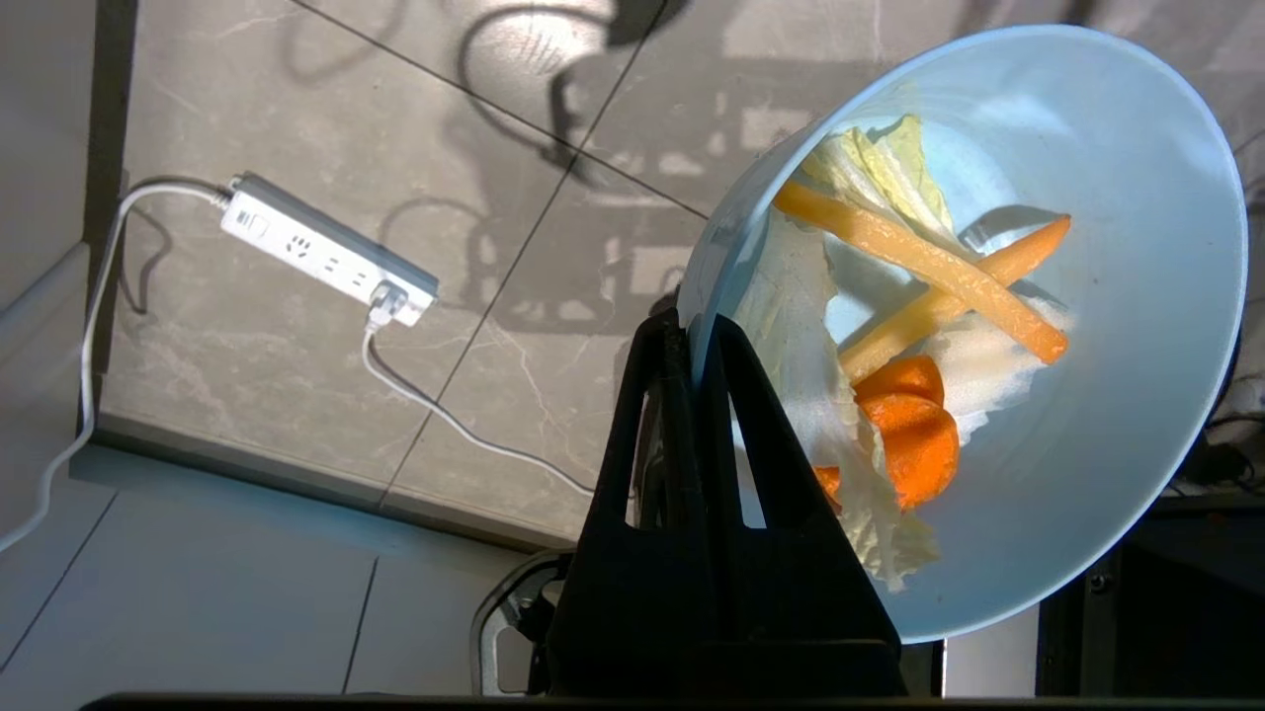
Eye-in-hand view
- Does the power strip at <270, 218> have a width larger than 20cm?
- No.
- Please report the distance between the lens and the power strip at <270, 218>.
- 62.6cm.
